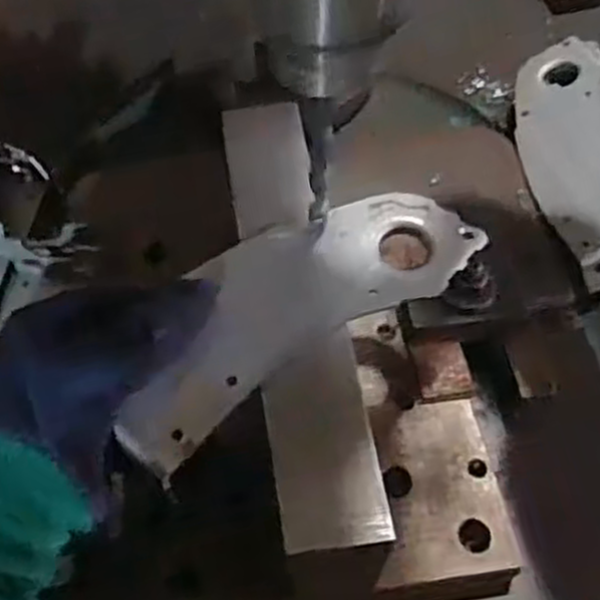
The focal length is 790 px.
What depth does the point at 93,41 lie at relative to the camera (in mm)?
674

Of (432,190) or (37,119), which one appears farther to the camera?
(37,119)

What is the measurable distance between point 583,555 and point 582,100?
0.285 meters

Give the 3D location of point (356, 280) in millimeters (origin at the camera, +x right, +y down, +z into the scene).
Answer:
(24, -9, 344)

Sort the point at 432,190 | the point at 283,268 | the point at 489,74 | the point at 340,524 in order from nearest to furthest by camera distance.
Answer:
the point at 340,524
the point at 283,268
the point at 432,190
the point at 489,74

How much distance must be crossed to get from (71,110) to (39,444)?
48.8 cm

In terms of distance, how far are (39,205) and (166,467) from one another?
296 mm

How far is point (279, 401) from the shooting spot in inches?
12.41

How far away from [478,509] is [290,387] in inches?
5.15

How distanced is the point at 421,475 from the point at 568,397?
0.108 meters

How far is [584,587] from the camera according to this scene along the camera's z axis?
0.430 meters

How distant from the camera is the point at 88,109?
2.256ft

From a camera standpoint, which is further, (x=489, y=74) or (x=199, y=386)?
(x=489, y=74)

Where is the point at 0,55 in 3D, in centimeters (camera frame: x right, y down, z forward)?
(-26.7, -21.8, 67.6)

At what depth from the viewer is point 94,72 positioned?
679 mm

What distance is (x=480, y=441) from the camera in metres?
0.407

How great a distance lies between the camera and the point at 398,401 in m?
0.419

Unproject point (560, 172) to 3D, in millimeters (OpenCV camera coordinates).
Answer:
(166, -83, 516)

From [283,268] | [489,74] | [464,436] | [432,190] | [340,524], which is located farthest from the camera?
[489,74]

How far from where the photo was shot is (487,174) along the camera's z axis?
530mm

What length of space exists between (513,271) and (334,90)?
0.889 ft

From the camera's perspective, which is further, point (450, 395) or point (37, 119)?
point (37, 119)

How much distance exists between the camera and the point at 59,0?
668mm
